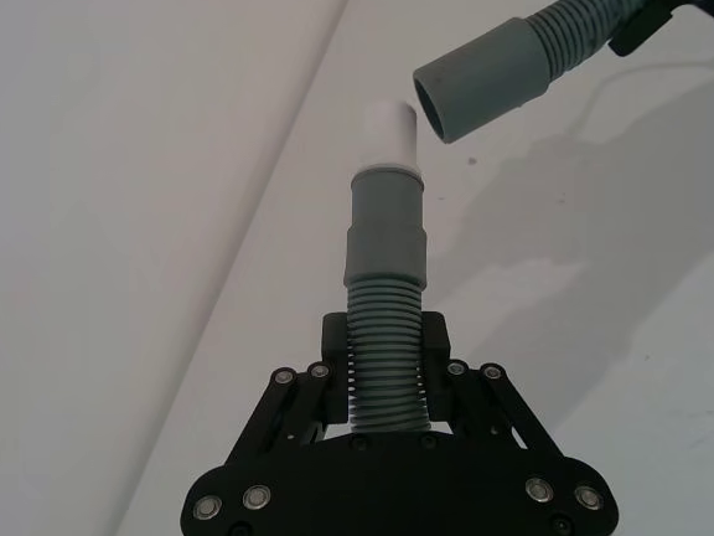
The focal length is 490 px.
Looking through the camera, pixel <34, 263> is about 29.6 centimeters away.
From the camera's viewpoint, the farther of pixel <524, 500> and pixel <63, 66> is pixel <63, 66>.
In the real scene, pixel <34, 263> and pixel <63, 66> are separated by 12.1 centimeters, point to point.
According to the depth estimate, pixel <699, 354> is 20.9 centimeters from the camera.
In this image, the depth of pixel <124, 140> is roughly 33.3 centimeters.
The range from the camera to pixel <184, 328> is 37.8 centimeters.
